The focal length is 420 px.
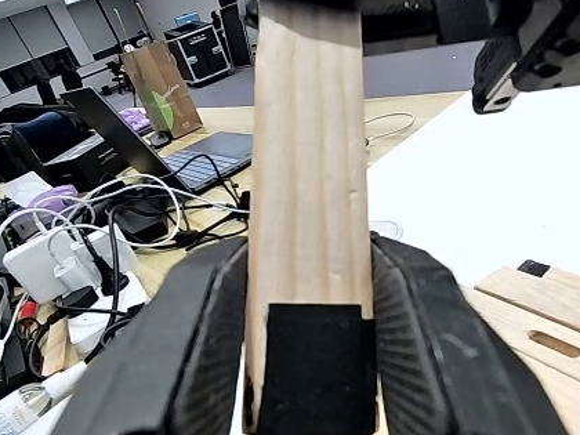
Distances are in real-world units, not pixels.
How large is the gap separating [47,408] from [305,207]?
436 millimetres

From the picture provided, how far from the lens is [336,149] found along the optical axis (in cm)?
10.2

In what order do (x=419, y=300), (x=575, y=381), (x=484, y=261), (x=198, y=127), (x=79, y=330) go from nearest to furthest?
(x=419, y=300)
(x=575, y=381)
(x=484, y=261)
(x=79, y=330)
(x=198, y=127)

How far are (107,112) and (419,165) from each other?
0.55 metres

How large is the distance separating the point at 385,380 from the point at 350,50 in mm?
80

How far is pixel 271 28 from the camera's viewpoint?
112mm

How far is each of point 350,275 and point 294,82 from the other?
0.05m

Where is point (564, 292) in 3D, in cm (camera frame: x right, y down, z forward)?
(20.4, 5.5, 29.9)

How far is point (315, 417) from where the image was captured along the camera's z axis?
83mm

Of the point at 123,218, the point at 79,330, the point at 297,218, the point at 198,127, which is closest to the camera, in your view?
the point at 297,218

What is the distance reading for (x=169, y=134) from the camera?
1.32 m

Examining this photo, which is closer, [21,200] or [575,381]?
[575,381]

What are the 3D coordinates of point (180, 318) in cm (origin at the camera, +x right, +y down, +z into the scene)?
(-1.7, 1.6, 6.6)

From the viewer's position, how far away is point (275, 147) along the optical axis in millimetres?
102

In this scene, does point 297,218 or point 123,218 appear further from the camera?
point 123,218

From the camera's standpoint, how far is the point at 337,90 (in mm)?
106

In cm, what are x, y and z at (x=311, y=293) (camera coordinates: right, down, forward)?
(0.5, 1.7, 9.0)

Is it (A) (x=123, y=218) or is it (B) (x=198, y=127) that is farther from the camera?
(B) (x=198, y=127)

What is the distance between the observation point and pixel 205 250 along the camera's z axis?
0.292 ft

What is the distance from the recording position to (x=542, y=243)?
1.229 ft

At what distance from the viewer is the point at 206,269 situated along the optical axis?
79 mm

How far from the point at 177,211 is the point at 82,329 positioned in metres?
0.30

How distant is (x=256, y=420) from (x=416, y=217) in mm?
428
